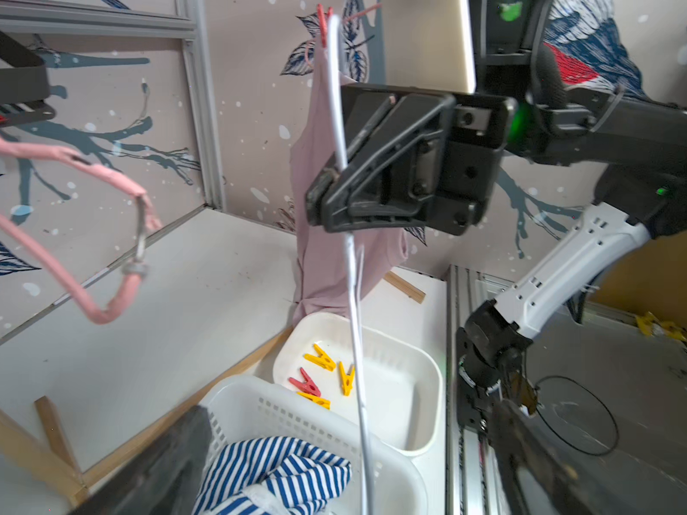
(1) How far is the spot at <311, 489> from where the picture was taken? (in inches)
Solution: 11.7 in.
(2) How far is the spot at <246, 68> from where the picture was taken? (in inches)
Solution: 26.9 in.
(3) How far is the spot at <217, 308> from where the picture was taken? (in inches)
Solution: 22.7 in.
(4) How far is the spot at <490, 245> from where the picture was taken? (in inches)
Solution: 29.0 in.
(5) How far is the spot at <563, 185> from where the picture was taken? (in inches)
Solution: 24.3 in.
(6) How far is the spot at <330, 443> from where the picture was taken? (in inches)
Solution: 13.4 in.
